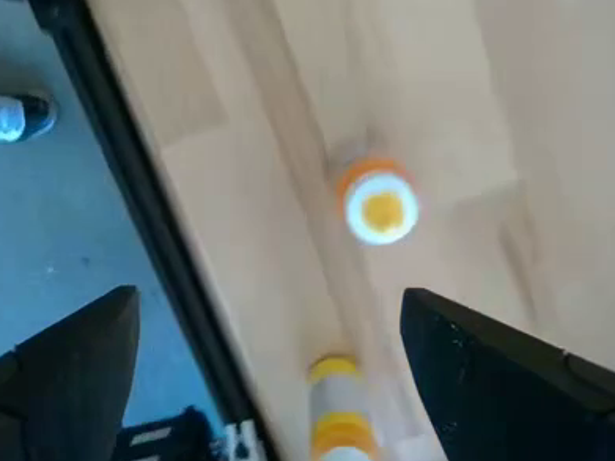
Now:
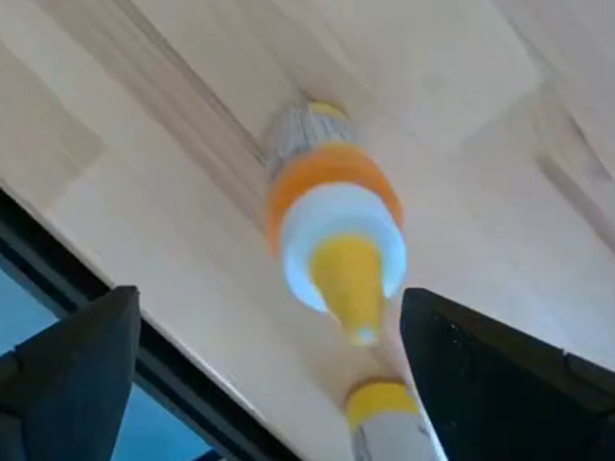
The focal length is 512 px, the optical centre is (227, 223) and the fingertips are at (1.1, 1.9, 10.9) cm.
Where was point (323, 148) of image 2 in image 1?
[368, 170]
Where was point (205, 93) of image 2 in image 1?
[307, 110]
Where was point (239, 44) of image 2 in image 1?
[341, 87]
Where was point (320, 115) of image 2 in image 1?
[373, 151]
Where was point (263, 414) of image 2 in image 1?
[250, 364]
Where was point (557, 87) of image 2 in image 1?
[526, 188]
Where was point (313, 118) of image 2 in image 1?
[369, 151]
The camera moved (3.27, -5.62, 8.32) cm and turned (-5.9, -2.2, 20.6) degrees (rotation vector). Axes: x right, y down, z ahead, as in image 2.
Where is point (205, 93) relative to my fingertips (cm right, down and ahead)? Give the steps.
Match in image 1: (307, 110)
Lens distortion: small
With the camera's turn undone = (307, 110) rotated by (5.9, 2.2, -20.6) degrees = (273, 28)
Parallax in x = 273 - 205 = 68 px
Pixels from centre = 273 - 227 = 46 px
Depth = (focal length · move right - pixels from centre · move ahead) / parallax = (512 · 3.27 - 46 · 8.32) / 68 = (1674.24 - 382.72) / 68 = 1291.52 / 68 = 19.0 cm
Right of the camera = (x - centre x) · depth / focal length = (205 - 227) · 19.0 / 512 = -0.8 cm
Down from the camera = (y - centre y) · depth / focal length = (93 - 223) · 19.0 / 512 = -4.8 cm
Offset = (right, down, depth) - fingertips = (-0.8, -4.8, 19.0) - (1.1, 1.9, 10.9) = (-1.9, -6.7, 8.1) cm
Between the fingers? no
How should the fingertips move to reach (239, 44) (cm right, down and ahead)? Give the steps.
Match in image 1: (341, 87)
Lens distortion: small
With the camera's turn undone = (341, 87) rotated by (5.9, 2.2, -20.6) degrees = (299, -8)
Parallax in x = 299 - 239 = 60 px
Pixels from centre = 299 - 227 = 72 px
Depth = (focal length · move right - pixels from centre · move ahead) / parallax = (512 · 3.27 - 72 · 8.32) / 60 = (1674.24 - 599.04) / 60 = 1075.2 / 60 = 17.9 cm
Right of the camera = (x - centre x) · depth / focal length = (239 - 227) · 17.9 / 512 = 0.4 cm
Down from the camera = (y - centre y) · depth / focal length = (44 - 223) · 17.9 / 512 = -6.3 cm
Offset = (right, down, depth) - fingertips = (0.4, -6.3, 17.9) - (1.1, 1.9, 10.9) = (-0.7, -8.2, 7.0) cm
Between the fingers? no
